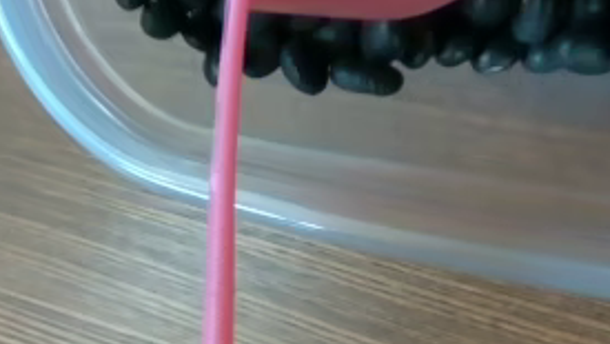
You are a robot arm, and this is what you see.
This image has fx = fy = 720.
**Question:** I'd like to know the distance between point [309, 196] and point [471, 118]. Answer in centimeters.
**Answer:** Approx. 7.3 centimeters.

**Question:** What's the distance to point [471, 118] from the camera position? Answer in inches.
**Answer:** Approx. 6.5 inches.

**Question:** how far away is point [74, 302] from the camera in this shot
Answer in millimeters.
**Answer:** Approx. 254 millimeters.

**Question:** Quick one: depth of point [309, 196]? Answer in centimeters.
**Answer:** Approx. 10.4 centimeters.

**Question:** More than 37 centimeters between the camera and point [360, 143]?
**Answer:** Nope.

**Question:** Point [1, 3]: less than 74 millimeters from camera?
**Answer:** Nope.

